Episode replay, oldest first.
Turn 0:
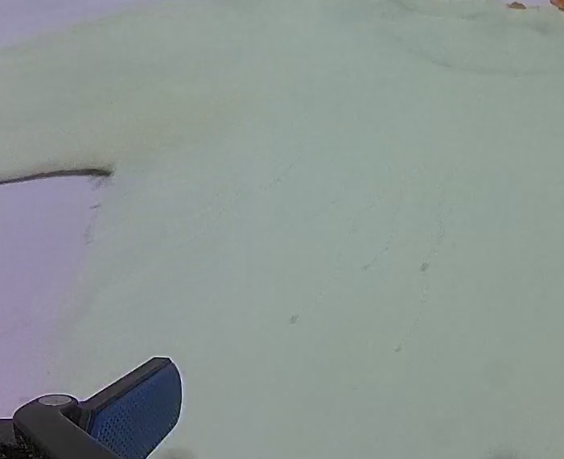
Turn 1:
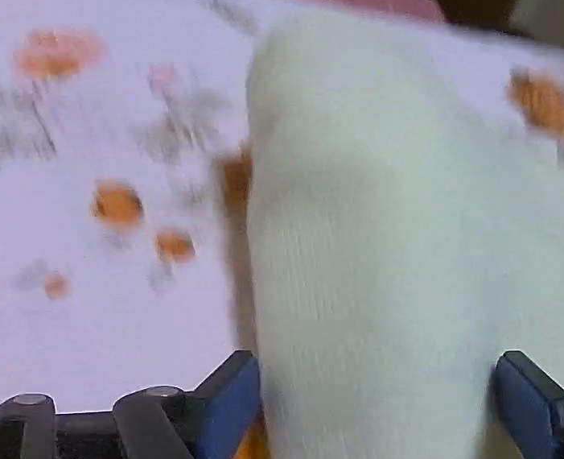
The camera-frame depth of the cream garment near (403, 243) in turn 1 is 15.4 cm.
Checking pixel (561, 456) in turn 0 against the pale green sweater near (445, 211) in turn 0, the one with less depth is pixel (561, 456) in turn 0.
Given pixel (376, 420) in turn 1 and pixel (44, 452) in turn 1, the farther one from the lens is pixel (376, 420) in turn 1.
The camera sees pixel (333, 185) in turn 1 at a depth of 16.4 cm.
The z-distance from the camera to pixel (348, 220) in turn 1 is 15.9 cm.
